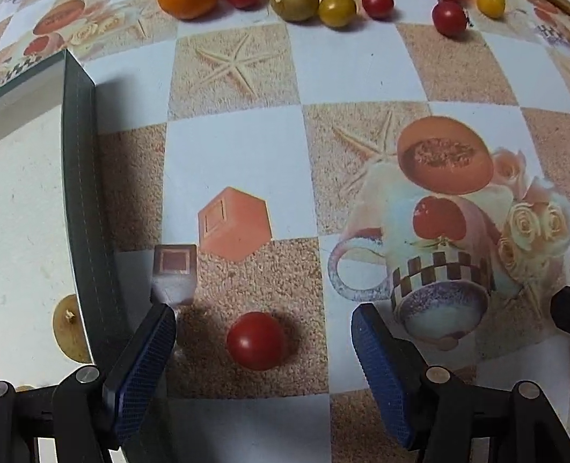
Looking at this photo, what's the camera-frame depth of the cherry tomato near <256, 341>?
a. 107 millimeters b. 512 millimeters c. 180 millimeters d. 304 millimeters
a
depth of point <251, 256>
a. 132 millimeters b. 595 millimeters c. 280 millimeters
a
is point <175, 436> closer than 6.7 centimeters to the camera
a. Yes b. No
b
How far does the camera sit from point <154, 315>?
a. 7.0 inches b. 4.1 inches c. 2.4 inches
b
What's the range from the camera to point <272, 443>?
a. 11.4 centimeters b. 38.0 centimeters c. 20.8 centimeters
a
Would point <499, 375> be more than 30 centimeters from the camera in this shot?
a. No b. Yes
a
